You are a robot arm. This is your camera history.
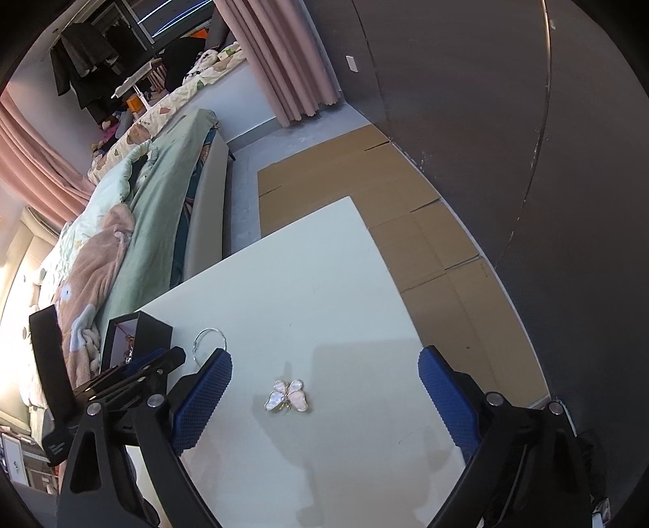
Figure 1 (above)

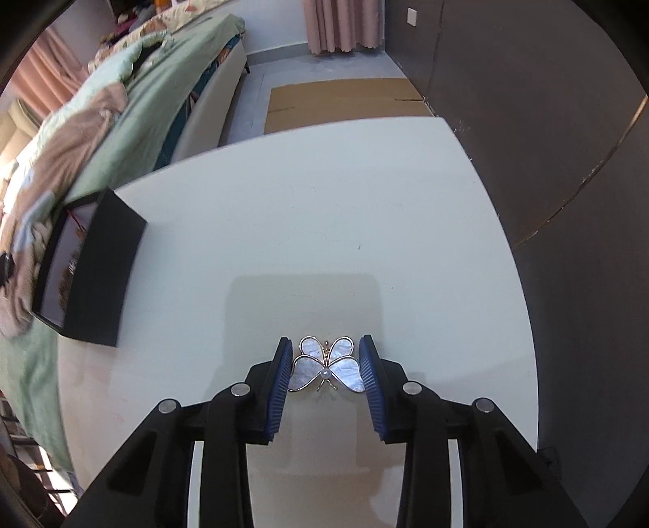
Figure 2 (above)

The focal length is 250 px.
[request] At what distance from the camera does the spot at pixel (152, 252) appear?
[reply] Approximately 17.2 cm.
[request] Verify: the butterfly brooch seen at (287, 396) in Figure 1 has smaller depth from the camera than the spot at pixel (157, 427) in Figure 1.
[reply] No.
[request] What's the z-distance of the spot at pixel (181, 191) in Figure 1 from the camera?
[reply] Approximately 72.1 cm.
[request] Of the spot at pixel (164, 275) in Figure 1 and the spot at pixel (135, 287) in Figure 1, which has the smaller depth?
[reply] The spot at pixel (135, 287) in Figure 1.
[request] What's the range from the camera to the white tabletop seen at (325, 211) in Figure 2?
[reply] Approximately 16.3 cm.
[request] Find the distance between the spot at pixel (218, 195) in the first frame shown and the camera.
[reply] Approximately 100.6 cm.
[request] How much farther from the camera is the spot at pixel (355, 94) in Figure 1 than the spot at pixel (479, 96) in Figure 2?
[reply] 64.4 cm.
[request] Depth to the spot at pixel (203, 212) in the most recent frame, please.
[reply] Approximately 17.7 cm.
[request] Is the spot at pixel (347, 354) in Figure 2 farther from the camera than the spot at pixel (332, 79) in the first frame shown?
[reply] No.
